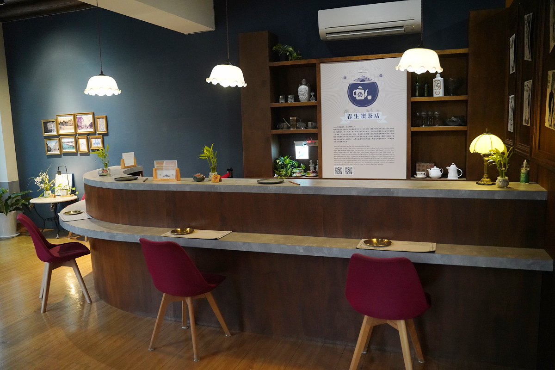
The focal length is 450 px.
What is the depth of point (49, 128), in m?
6.538
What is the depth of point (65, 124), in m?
6.711
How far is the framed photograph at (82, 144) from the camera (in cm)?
638.5
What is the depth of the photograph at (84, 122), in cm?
631.7
